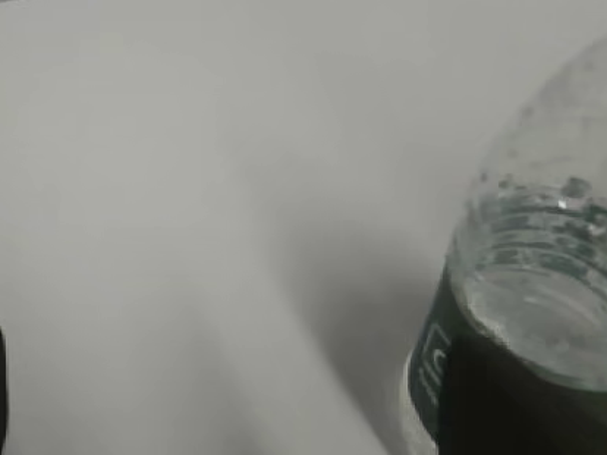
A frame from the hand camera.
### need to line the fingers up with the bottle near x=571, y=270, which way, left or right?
Right.

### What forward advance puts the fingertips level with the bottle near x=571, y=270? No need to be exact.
Approximately 0.04 m.

